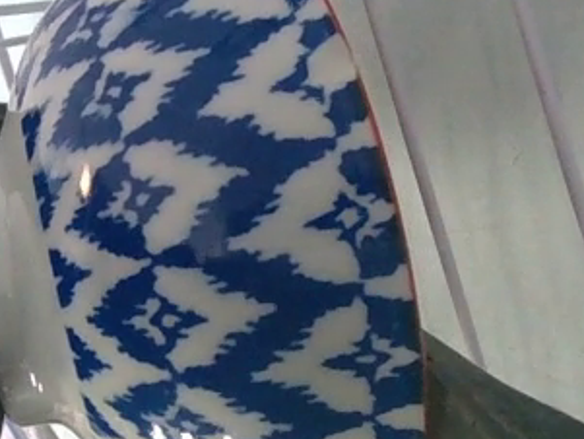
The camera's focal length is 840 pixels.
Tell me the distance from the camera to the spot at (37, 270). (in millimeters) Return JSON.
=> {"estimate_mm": 107}
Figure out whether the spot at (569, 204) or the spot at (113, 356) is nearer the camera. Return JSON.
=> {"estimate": "spot at (113, 356)"}
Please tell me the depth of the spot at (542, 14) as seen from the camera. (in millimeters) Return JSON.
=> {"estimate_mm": 164}
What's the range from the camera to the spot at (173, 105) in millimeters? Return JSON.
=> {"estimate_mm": 96}
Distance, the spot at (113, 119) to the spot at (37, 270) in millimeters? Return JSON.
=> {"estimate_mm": 23}
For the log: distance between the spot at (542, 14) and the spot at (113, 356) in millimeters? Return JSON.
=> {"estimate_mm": 109}
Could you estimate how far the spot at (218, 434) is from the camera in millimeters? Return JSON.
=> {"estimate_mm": 100}
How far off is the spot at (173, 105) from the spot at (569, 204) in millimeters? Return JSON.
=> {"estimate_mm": 103}
